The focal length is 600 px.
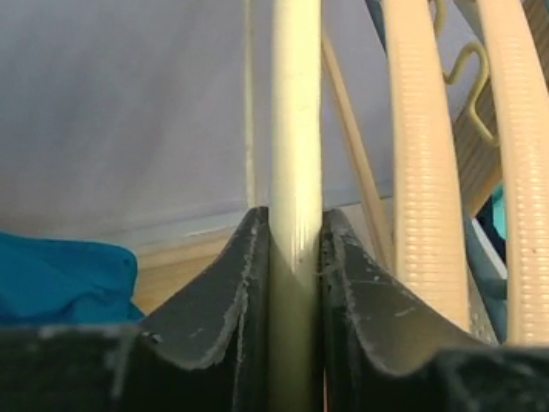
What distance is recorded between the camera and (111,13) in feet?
1.586

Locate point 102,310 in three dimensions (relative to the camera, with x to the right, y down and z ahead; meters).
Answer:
(-0.155, 0.094, 0.562)

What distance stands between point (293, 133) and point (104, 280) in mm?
472

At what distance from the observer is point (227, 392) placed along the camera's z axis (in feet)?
0.195

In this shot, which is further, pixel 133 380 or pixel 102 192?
pixel 102 192

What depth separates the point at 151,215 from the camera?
69.1 centimetres

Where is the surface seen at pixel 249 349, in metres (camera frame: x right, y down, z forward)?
(-0.003, 0.019, 0.082)

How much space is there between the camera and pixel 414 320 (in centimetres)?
8.3

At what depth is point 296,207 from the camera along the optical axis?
0.122 m

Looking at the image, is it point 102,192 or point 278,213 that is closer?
point 278,213

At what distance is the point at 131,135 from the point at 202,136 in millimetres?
75

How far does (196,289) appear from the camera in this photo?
0.098m

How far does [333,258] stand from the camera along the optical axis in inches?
4.40

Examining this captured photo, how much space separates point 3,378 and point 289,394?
0.287ft

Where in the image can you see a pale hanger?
(295, 54)

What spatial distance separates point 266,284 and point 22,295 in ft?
1.483

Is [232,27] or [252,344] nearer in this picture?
[252,344]

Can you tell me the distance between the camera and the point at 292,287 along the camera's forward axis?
0.393 feet
